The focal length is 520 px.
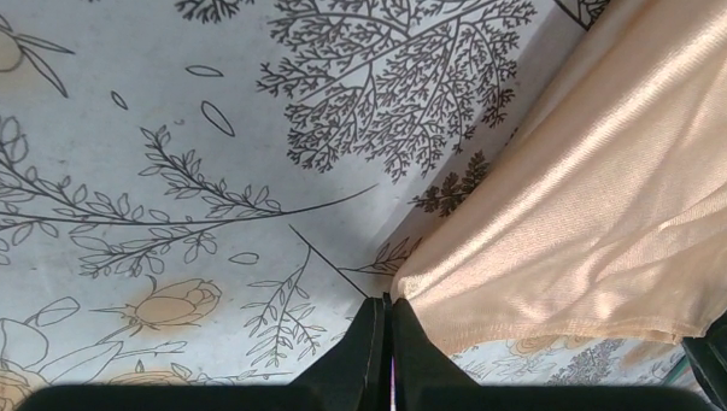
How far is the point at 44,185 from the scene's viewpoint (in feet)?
0.303

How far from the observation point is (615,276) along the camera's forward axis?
0.211 m

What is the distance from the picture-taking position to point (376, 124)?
0.368 ft

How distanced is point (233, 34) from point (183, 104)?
15 mm

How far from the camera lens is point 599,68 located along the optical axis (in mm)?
125

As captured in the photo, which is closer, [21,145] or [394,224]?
[21,145]

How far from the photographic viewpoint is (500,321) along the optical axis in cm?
19.8

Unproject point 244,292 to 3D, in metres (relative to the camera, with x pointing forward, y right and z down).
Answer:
(0.131, -0.030, 0.022)

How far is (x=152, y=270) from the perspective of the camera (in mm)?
115

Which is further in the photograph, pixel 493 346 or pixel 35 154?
pixel 493 346

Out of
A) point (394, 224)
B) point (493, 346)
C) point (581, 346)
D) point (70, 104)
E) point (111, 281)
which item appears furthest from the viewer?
point (581, 346)

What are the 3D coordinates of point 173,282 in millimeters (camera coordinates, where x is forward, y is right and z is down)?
(120, -43, 18)

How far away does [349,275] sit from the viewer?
0.144m

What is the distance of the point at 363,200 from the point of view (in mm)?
126

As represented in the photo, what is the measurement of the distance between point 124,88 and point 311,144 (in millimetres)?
36

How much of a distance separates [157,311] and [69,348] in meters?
0.021

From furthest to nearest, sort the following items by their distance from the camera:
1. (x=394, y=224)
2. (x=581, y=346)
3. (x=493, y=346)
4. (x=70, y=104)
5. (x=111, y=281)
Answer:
(x=581, y=346)
(x=493, y=346)
(x=394, y=224)
(x=111, y=281)
(x=70, y=104)

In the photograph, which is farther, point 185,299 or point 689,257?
point 689,257

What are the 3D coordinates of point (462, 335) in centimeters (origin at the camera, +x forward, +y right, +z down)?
(19.3, 3.8, 5.0)

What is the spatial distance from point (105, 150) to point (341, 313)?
0.085 metres

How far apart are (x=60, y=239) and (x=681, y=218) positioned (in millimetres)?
209

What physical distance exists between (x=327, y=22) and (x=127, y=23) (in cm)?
3.1

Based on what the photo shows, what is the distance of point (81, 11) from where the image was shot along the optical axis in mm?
77
